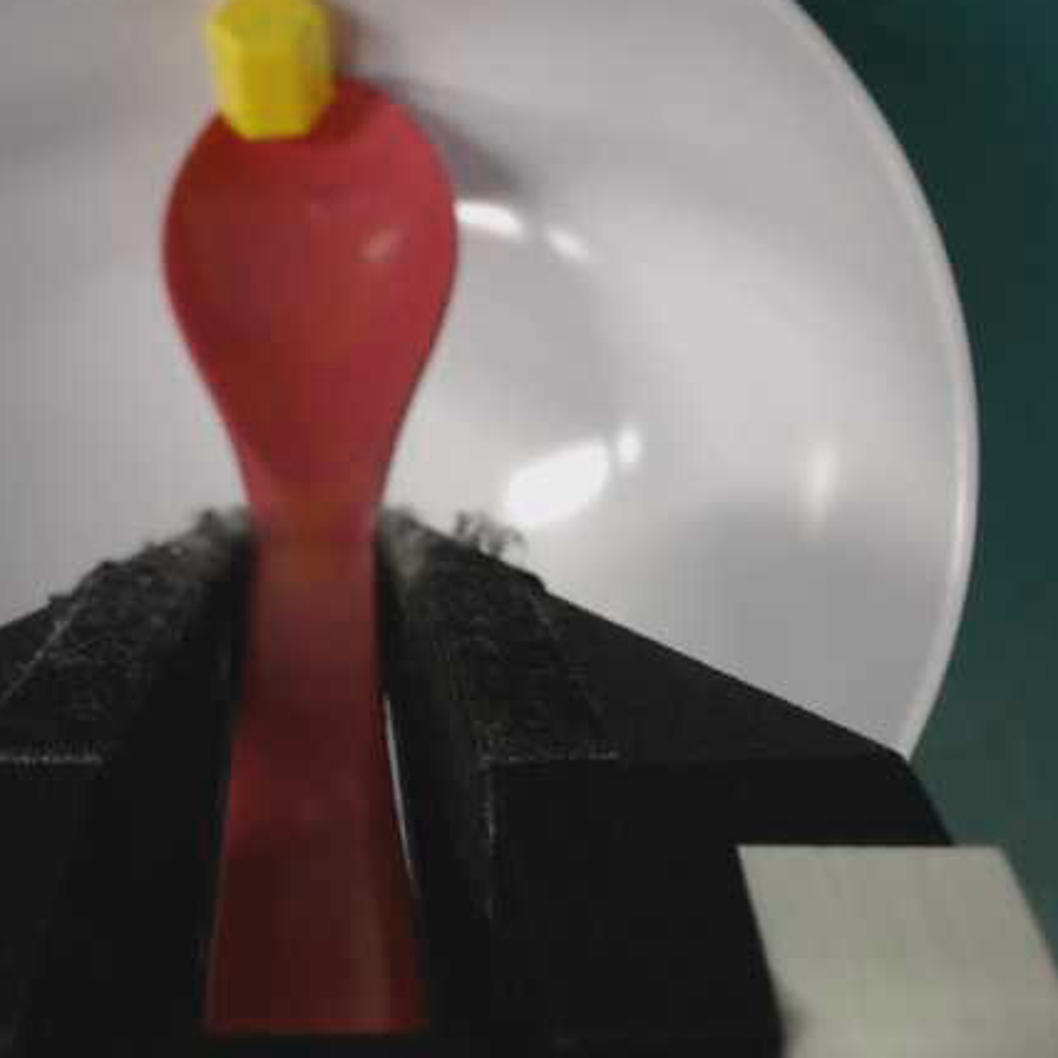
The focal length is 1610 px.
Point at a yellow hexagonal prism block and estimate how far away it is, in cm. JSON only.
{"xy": [269, 50], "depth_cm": 20.2}
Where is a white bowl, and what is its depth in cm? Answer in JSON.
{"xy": [701, 373], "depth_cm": 23.1}
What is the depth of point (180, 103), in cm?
22.9
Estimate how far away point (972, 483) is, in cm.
18.9
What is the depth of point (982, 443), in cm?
25.9
